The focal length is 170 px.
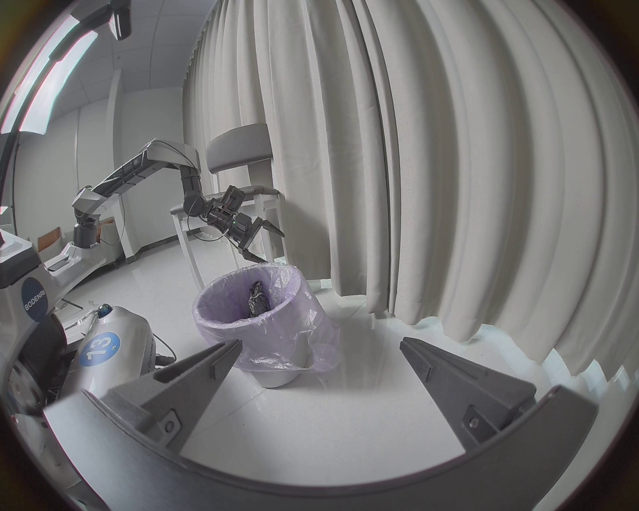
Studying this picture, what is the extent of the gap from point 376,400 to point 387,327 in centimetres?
23.2

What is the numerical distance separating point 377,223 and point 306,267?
0.43 m

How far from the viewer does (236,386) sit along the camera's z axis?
1.140 ft

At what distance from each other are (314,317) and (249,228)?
28.7 centimetres

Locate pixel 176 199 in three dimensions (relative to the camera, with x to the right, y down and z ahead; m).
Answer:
(-2.370, -0.948, 2.275)

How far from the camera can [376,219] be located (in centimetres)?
40.9

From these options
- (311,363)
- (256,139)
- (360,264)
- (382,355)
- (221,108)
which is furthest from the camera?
(221,108)

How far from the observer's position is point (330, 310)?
2.009 feet

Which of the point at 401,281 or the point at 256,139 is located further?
the point at 256,139

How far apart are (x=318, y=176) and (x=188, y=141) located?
8.806 feet

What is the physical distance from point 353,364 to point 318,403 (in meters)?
0.13

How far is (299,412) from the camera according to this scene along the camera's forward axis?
28.9 cm

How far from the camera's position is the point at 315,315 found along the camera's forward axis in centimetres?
28.0

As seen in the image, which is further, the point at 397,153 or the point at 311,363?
the point at 397,153

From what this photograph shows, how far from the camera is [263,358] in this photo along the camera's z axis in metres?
0.26

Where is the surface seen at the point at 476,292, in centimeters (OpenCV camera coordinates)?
(34.5, 8.0, 29.3)

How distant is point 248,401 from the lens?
31.2 cm

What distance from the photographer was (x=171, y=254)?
1599mm

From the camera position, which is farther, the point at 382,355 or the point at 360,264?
the point at 360,264

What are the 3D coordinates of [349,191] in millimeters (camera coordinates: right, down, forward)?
(91, -193, 496)

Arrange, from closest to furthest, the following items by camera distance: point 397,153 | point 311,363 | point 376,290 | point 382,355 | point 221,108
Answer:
point 311,363
point 397,153
point 382,355
point 376,290
point 221,108

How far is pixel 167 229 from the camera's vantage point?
2.30 metres

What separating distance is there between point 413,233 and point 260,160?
0.80 m
